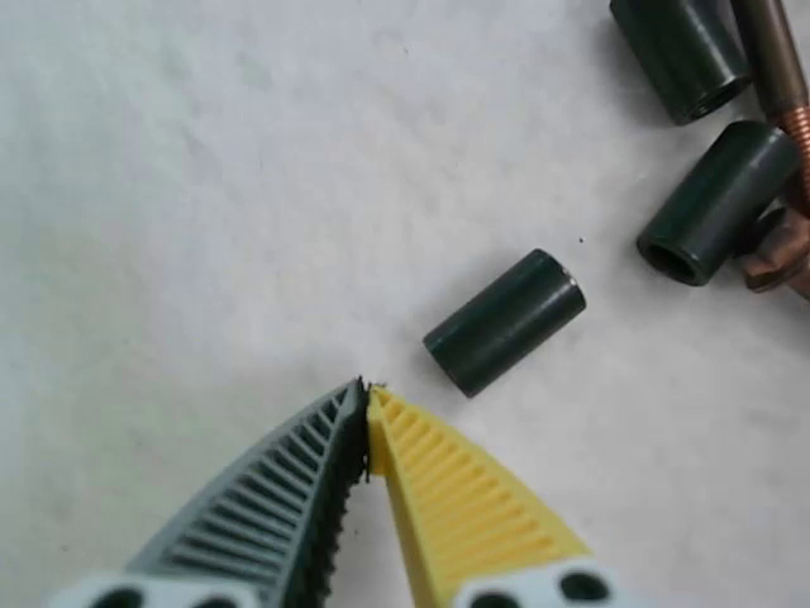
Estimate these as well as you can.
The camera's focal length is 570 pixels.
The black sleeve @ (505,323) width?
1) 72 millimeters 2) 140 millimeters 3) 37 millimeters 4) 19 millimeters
4
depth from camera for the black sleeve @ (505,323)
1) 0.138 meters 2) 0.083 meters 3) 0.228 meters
1
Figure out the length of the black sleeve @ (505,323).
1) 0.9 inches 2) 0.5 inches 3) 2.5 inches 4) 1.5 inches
4
